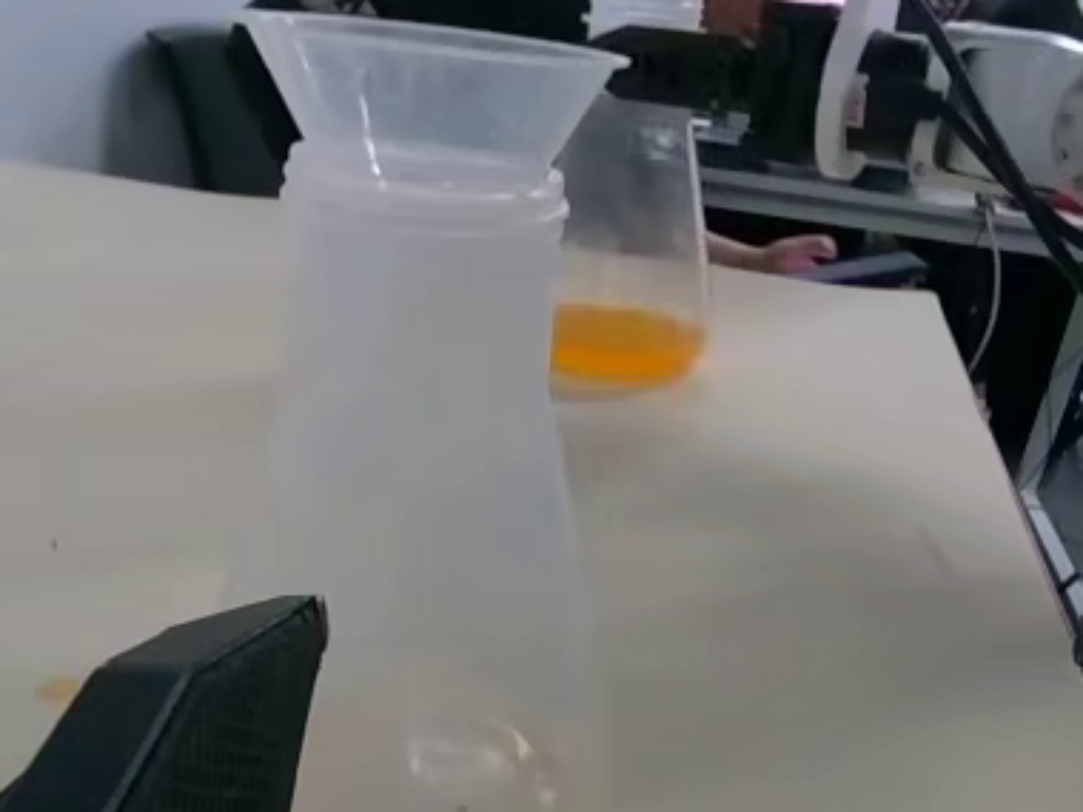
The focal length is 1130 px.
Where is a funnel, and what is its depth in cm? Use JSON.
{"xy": [383, 92], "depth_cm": 14.4}
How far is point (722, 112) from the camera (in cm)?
39.5
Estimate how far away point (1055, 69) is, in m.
0.377
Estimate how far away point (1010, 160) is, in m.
0.378
